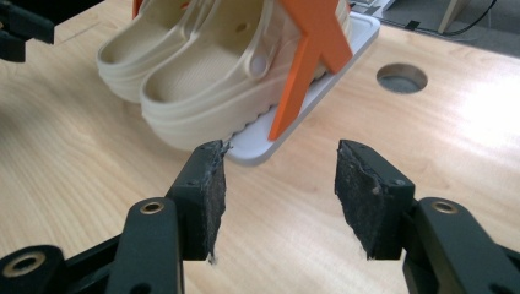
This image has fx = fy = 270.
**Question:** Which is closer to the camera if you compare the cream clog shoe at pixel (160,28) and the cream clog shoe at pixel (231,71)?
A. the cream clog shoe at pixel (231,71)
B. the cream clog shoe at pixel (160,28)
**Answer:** A.

